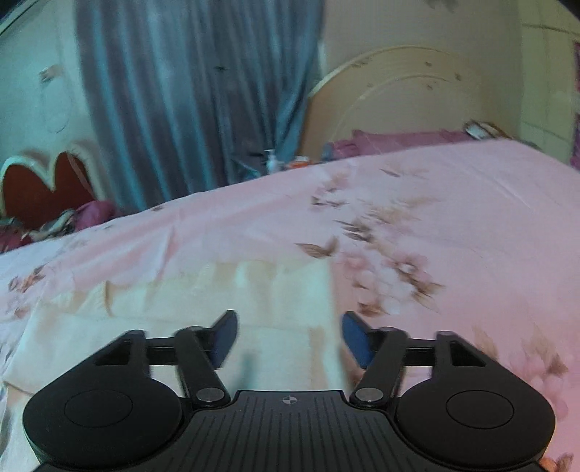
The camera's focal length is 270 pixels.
From the camera, how far is the surface at (259, 212) in inches? Round it. Return JSON.
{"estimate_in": 15}
how far away is the surface at (211, 128) from the camera in this shot
(Unit: inches) Round it. Return JSON.
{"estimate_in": 51}
Does the surface at (387, 360) lie farther from the camera than the surface at (356, 273)? Return JSON.
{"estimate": false}
How far away does the surface at (247, 89) sit from the point where this was shot in inches? Round it. Return JSON.
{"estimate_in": 49}
Depth estimate for the surface at (103, 218), please. (Unit: inches) Round it. Return JSON.
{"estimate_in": 52}
Estimate the real-world distance between the surface at (259, 212) and the surface at (103, 218). (Unit: inches) Round it. Return JSON.
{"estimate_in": 56}
